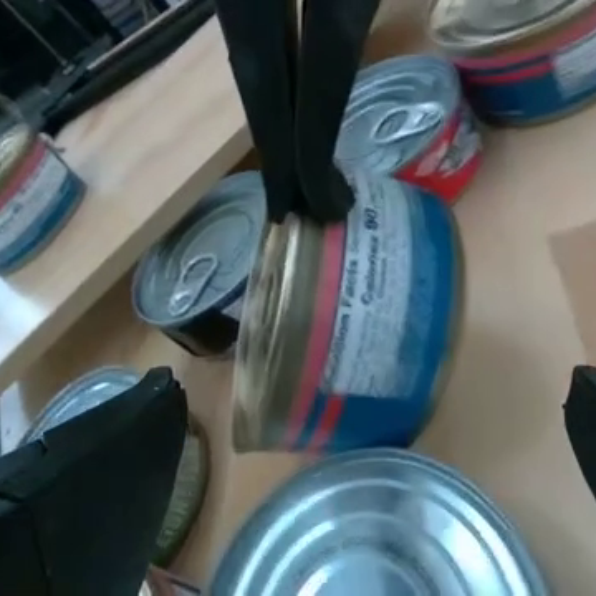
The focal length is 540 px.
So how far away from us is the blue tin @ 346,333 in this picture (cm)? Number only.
11.7
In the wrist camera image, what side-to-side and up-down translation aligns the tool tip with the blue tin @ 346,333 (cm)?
0.6 left, 0.9 up
